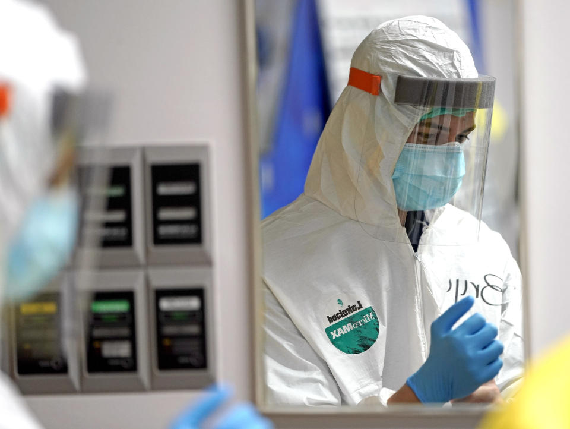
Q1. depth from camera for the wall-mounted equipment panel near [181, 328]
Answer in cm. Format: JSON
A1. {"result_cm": 91.7}

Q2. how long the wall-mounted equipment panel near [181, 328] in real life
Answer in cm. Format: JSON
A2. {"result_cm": 12.0}

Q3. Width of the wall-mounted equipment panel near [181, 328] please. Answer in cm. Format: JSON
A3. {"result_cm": 6.1}

